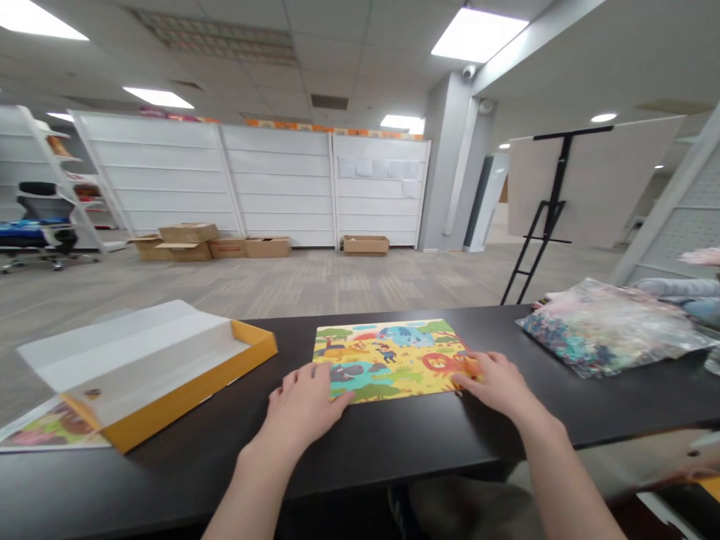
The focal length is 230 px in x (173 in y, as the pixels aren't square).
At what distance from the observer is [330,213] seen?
301.5 centimetres

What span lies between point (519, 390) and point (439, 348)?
0.18 m

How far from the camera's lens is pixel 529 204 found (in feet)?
3.58

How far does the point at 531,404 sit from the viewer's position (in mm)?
261

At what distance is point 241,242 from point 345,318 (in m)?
2.07

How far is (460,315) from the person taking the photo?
4.566ft

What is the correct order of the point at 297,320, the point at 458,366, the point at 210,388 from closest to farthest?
the point at 210,388
the point at 458,366
the point at 297,320

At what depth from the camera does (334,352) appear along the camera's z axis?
45.4 centimetres

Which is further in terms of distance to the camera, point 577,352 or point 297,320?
point 297,320

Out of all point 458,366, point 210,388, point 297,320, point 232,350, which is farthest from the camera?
point 297,320

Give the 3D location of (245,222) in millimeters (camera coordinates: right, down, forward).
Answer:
(-1424, -777, 3097)

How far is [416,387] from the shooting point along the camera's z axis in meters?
0.36

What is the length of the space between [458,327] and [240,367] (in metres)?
1.13

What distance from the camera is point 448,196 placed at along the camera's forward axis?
2.87m

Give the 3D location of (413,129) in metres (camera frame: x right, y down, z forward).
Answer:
(0.828, -2.827, 3.550)

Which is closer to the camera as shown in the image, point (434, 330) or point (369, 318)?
point (434, 330)

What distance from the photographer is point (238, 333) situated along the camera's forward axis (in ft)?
1.60

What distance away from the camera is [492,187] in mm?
2888

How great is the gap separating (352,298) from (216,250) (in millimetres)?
2077

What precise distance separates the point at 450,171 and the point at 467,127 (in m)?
0.56

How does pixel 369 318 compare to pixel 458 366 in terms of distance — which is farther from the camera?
pixel 369 318

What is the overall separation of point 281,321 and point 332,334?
119.7 centimetres

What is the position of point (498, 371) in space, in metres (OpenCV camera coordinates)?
(0.200, 0.192, 0.311)
